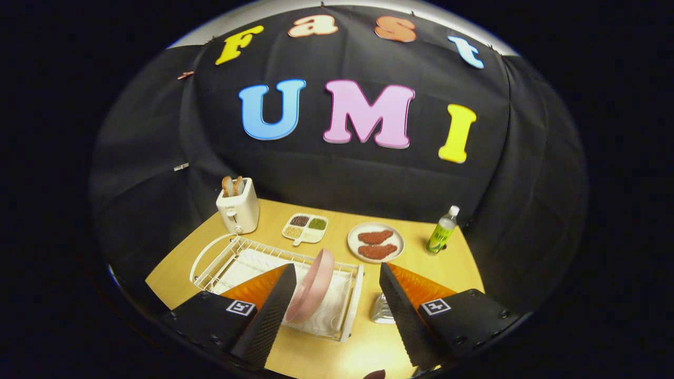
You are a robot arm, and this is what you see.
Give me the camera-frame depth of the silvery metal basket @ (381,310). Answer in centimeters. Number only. 28.1
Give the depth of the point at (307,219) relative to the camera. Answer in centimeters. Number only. 65.4
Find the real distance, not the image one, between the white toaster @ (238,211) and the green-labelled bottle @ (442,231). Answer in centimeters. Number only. 65.8
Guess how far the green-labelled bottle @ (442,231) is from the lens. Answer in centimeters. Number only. 45.6
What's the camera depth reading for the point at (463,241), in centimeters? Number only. 55.6
